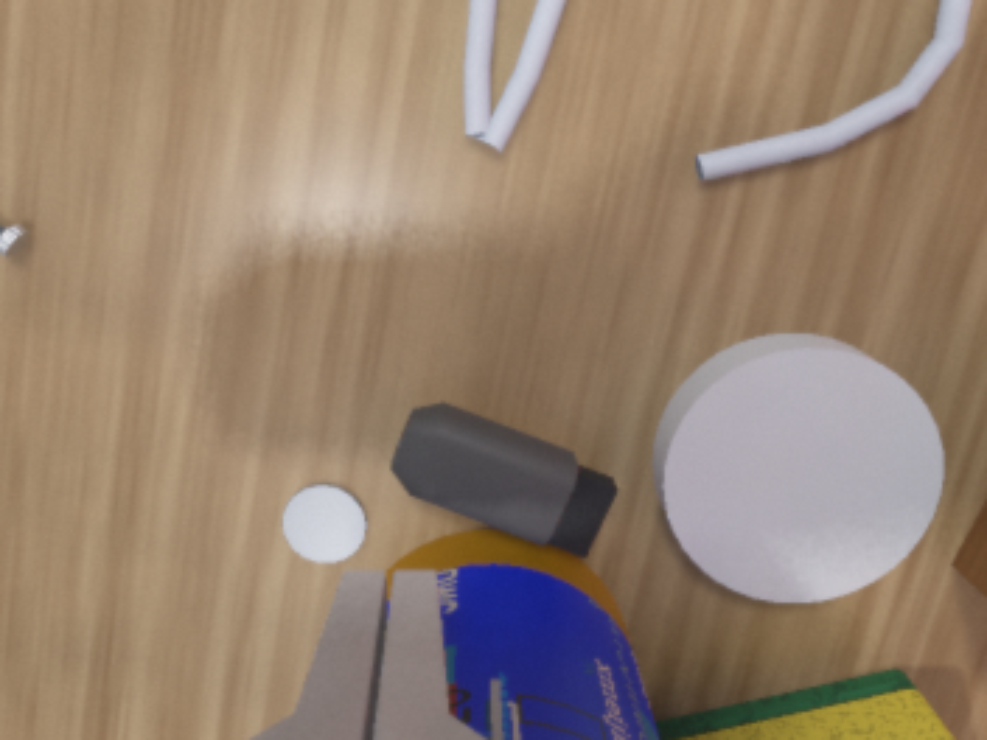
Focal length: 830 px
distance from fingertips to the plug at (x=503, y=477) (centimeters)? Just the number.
5.6
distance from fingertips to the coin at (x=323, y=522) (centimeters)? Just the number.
7.1
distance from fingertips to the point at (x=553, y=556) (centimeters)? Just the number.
7.2
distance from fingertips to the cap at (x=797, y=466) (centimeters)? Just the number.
9.8
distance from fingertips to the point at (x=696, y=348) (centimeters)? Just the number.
9.4
